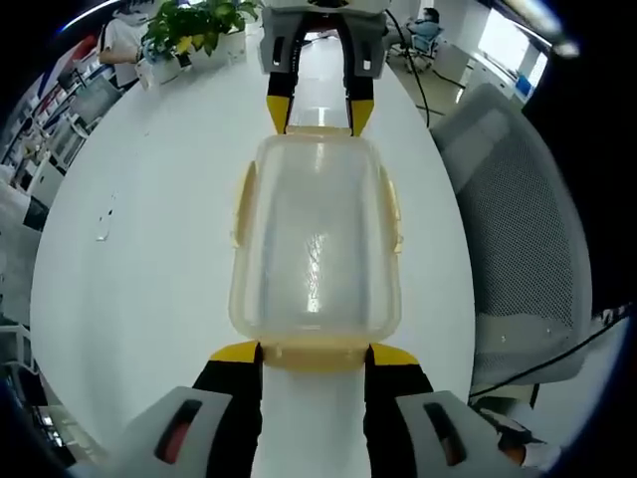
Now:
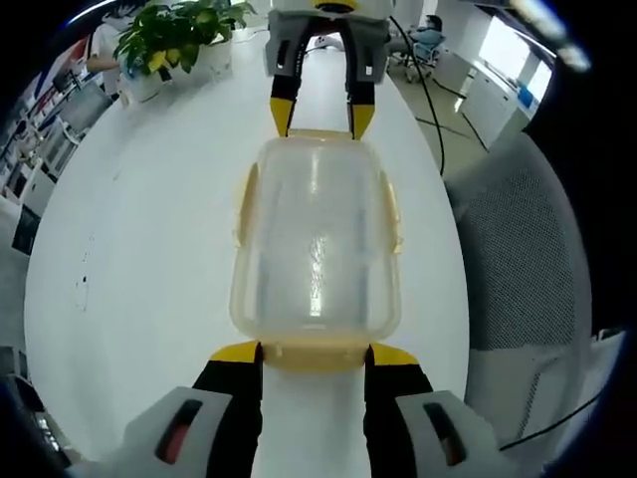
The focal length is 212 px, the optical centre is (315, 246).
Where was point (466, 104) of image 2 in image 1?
[466, 93]
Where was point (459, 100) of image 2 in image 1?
[460, 90]
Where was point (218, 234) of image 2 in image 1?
[245, 157]
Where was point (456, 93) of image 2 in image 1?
[456, 83]
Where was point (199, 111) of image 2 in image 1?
[221, 85]
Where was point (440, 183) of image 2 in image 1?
[425, 131]
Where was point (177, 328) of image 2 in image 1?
[202, 228]
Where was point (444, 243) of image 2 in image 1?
[431, 168]
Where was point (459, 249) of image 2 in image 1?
[445, 175]
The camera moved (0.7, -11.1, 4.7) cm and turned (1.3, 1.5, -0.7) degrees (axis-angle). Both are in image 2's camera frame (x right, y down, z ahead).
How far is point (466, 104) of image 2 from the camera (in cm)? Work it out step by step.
Match in image 1: (466, 93)
Lens distortion: too large to triangulate
Depth by eye ≈ 183.7 cm
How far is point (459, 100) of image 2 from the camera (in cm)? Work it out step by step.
Match in image 1: (460, 90)
Lens distortion: too large to triangulate
Depth by eye ≈ 202.8 cm
